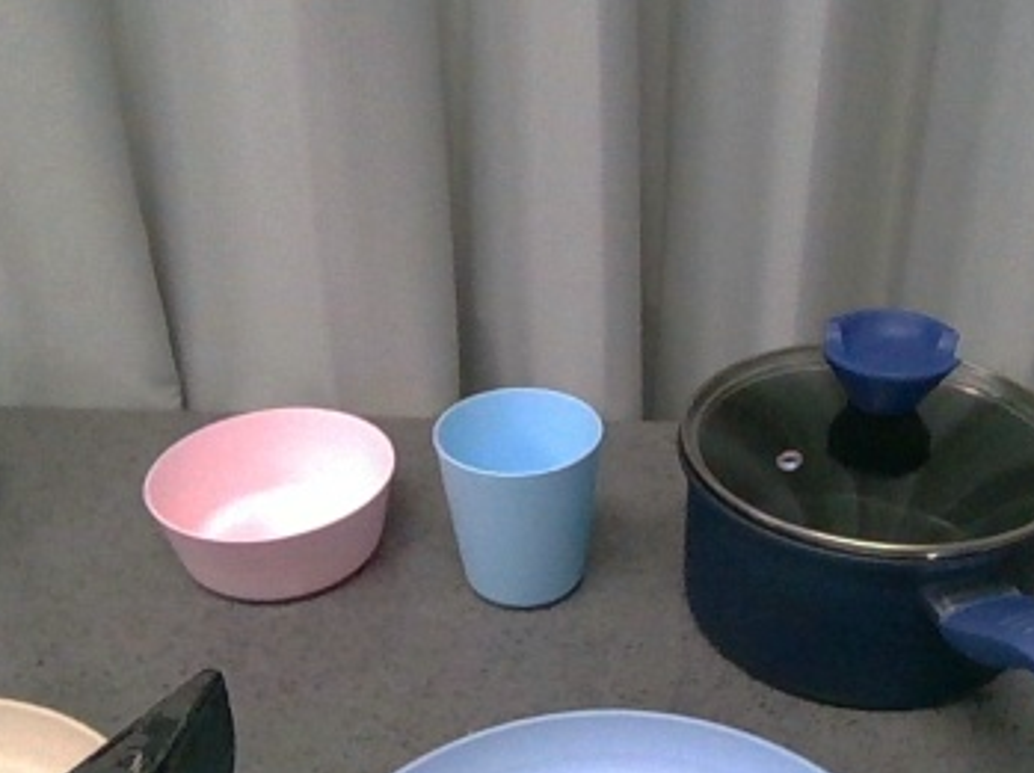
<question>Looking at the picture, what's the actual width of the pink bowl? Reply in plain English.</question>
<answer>Something like 11.4 centimetres.</answer>
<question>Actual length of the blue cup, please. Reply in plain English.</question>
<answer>I'd put the blue cup at 10.5 centimetres.</answer>
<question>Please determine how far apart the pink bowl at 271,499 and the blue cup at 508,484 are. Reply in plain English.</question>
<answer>~17.5 centimetres</answer>
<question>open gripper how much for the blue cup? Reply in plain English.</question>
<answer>Looks like 6.5 centimetres.</answer>
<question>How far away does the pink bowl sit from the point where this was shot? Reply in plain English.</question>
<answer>About 62.5 centimetres.</answer>
